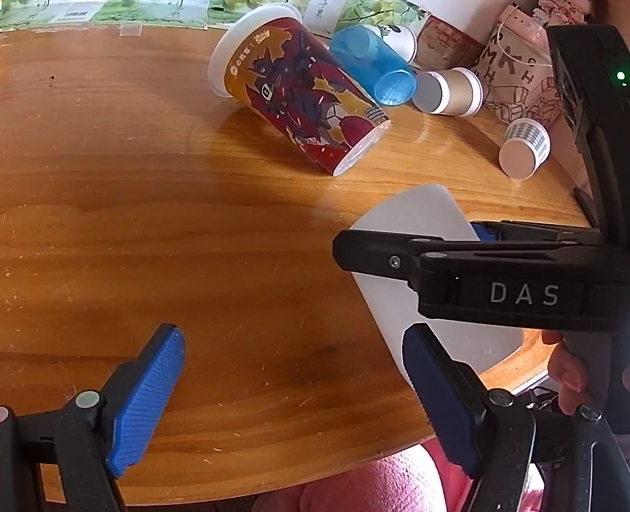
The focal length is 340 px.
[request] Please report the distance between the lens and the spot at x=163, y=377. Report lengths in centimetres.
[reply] 9.2
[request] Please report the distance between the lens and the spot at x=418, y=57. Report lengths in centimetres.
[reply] 55.6
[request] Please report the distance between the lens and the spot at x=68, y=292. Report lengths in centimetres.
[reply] 12.3
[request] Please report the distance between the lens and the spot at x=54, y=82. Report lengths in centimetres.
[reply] 19.4
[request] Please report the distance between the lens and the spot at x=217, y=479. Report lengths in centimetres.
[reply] 10.7
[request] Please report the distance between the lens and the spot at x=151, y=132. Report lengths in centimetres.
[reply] 19.9
